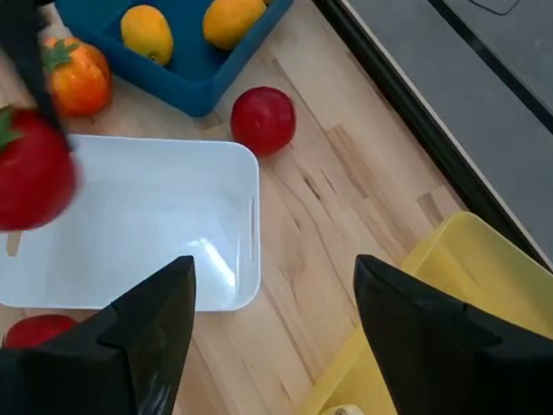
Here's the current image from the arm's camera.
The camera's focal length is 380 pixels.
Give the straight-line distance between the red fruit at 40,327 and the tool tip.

240 mm.

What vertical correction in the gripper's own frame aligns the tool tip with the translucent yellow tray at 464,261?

Down 130 mm.

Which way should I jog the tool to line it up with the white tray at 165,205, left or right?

Left.

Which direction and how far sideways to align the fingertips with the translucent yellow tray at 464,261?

Right 224 mm.

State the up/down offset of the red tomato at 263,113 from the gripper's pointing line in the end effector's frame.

Up 14 mm.

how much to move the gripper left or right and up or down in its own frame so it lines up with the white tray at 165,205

Left 83 mm, down 73 mm.

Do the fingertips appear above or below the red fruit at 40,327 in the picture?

Above.

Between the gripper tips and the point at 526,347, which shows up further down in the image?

The point at 526,347.

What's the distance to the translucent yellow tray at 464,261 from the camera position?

386 mm.

